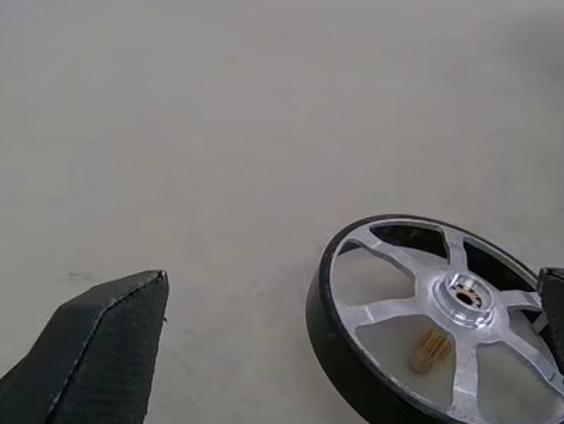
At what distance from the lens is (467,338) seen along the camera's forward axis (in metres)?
0.113

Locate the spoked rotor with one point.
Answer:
(445,342)

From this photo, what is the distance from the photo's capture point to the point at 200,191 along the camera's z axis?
0.176 meters

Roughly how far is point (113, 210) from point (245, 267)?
47 millimetres

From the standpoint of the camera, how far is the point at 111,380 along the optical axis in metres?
0.071

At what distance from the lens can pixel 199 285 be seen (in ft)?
0.491

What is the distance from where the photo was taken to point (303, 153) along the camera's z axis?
0.622ft

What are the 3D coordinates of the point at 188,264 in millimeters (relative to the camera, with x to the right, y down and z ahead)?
(-26, 15, 155)

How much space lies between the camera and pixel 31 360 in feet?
0.211

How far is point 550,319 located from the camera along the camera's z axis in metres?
0.095

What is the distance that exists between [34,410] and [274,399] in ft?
0.247

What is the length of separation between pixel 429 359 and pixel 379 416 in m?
0.033

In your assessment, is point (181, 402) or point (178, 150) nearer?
point (181, 402)

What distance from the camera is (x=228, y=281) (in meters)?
0.150

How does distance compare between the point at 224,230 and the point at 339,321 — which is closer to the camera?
the point at 339,321

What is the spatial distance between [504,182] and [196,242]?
0.342 feet

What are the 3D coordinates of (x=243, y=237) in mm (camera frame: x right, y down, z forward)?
(-11, 8, 162)

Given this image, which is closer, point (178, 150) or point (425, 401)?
point (425, 401)
